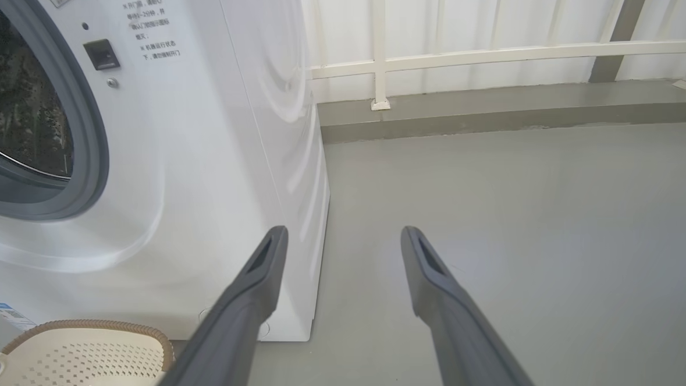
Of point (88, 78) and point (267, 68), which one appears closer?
point (88, 78)

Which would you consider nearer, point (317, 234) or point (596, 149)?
point (317, 234)

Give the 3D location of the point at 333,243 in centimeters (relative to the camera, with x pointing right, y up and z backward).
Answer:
(-2.3, -10.6, -61.2)

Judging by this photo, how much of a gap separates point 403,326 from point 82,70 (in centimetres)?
50.0

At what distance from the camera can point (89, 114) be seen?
23.0 cm

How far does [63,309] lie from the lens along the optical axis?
0.41m

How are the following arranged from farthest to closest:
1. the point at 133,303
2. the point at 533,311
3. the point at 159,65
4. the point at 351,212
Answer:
the point at 351,212
the point at 533,311
the point at 133,303
the point at 159,65

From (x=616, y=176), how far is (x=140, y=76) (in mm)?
947

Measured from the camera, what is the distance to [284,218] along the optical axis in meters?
0.34

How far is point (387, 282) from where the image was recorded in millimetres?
527

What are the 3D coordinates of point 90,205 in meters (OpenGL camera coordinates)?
(-0.281, -0.014, -0.300)

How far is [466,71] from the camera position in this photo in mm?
978

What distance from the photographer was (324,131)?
36.03 inches

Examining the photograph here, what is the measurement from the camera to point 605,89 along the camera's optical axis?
946 millimetres

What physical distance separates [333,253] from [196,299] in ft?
0.93

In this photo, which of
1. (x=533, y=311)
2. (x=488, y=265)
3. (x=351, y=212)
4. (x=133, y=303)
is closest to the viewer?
(x=133, y=303)

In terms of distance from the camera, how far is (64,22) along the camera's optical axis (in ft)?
0.62

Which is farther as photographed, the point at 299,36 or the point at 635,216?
the point at 635,216

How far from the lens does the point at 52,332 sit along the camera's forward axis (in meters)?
0.38

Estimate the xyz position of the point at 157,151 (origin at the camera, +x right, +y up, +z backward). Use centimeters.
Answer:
(-16.3, 3.7, -24.1)

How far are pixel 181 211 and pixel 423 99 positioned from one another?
0.92m

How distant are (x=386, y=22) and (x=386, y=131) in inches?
12.75

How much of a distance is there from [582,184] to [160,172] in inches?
33.40
